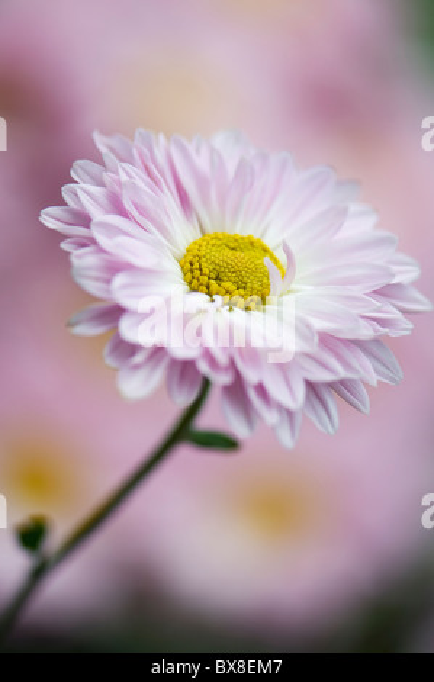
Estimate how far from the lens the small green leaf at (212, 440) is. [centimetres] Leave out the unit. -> 16.3
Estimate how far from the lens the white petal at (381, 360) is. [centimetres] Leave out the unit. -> 15.6
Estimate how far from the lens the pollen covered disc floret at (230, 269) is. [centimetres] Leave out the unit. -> 15.9
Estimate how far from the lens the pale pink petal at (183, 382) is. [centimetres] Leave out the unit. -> 14.4
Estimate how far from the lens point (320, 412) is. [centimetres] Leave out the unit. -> 15.2
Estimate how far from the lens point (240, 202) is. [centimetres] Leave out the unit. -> 17.0
